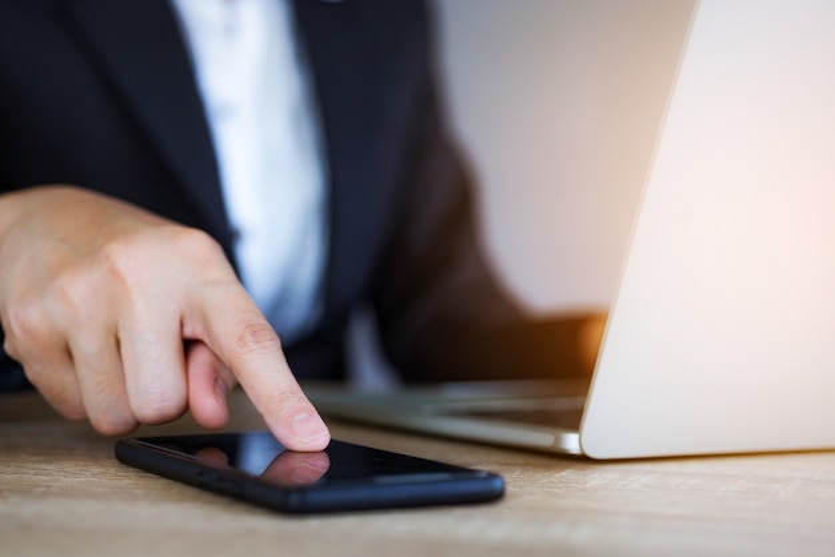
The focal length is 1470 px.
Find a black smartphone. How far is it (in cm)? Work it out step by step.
Pixel: (308, 472)
Edges: (116, 453), (503, 493)
Size in pixels = √((503 − 116)² + (493 − 453)²) = 389 px
Real size ≈ 13.5 cm
Depth = focal length × real size ÷ size in pixels = 1470 × 13.5 ÷ 389 = 51.0 cm
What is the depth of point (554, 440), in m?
0.608
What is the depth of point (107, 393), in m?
0.653
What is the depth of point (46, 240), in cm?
68.4
